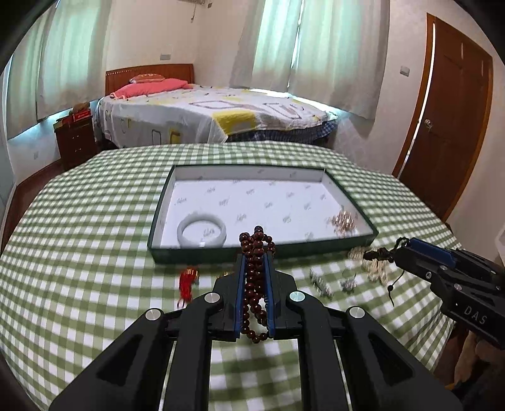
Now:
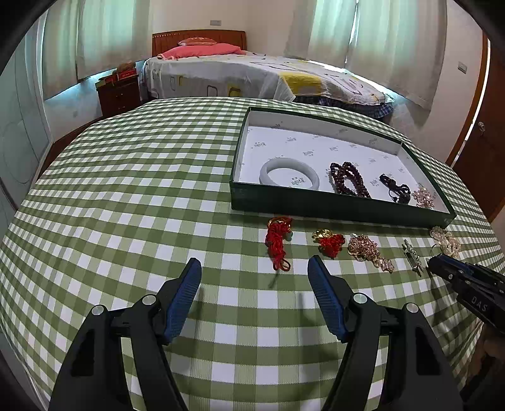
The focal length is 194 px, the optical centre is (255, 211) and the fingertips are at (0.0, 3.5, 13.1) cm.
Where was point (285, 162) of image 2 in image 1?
[199, 217]
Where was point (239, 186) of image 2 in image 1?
[153, 250]
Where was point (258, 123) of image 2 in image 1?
[184, 178]
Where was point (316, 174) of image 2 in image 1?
[224, 225]
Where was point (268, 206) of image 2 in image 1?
[182, 259]
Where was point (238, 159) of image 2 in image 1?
[157, 221]
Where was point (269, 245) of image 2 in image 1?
[180, 290]
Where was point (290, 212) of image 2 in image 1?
[200, 261]
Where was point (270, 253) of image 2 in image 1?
[181, 297]
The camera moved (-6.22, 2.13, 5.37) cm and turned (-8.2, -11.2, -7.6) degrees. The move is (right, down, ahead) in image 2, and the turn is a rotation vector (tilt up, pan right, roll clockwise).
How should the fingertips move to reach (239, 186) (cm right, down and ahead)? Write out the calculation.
Match in image 1: (153, 250)
Lens distortion: too large to triangulate
Depth by eye ≈ 16.0 cm
Right of the camera = (x − centre x) × depth / focal length = (239 − 255) × 16.0 / 194 = -1.3 cm
Down from the camera = (y − centre y) × depth / focal length = (186 − 211) × 16.0 / 194 = -2.1 cm
From the fingertips = (right, down, depth) − fingertips = (-1.3, -2.1, 16.0) − (0.0, 3.5, 13.1) = (-1.3, -5.6, 2.9) cm
Between the fingers? no
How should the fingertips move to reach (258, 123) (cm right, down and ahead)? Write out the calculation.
Match in image 1: (184, 178)
Lens distortion: too large to triangulate
Depth by eye ≈ 31.4 cm
Right of the camera ≈ 0.6 cm
Down from the camera ≈ -15.3 cm
From the fingertips = (right, down, depth) − fingertips = (0.6, -15.3, 31.4) − (0.0, 3.5, 13.1) = (0.6, -18.8, 18.3) cm
Between the fingers? no
